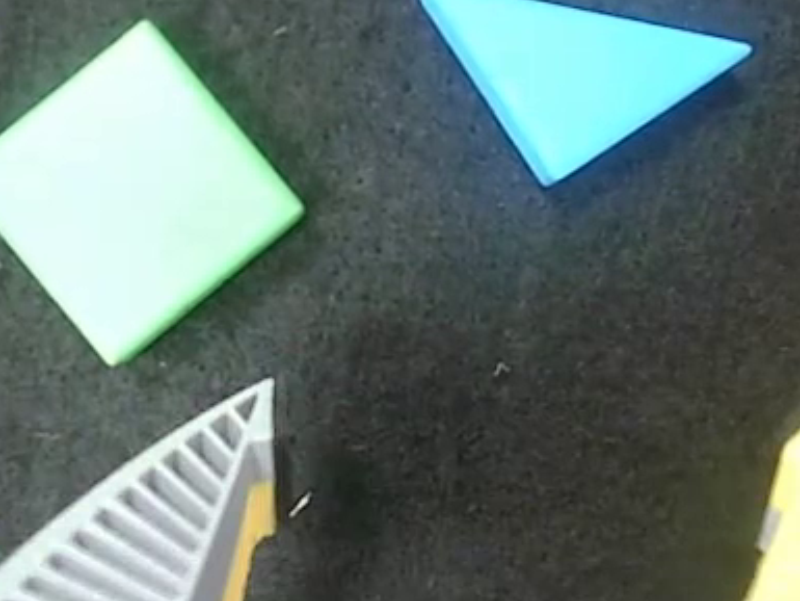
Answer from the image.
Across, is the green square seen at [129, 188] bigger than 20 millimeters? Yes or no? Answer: Yes
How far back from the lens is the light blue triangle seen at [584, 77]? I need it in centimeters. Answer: Roughly 13.3 centimeters
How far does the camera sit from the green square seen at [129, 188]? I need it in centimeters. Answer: Roughly 13.1 centimeters
